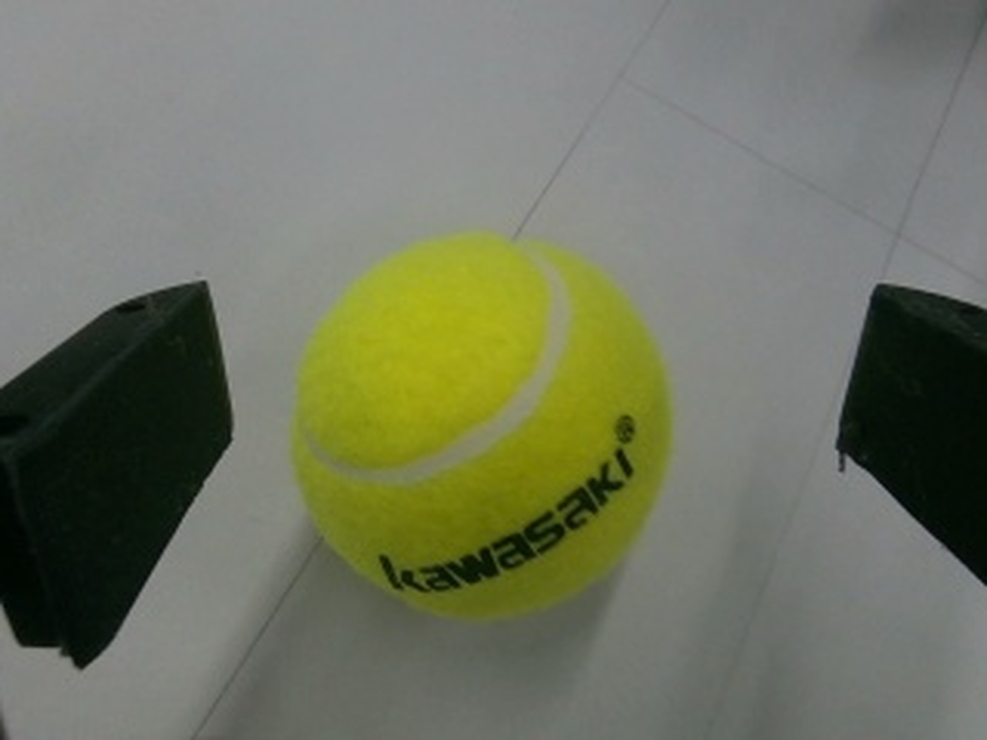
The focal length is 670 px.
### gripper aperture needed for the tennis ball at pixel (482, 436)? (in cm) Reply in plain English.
In reality, the tennis ball at pixel (482, 436) is 5.8 centimeters wide.

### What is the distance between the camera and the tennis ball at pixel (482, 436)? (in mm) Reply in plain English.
Looking through the camera, the tennis ball at pixel (482, 436) is about 90 millimeters away.

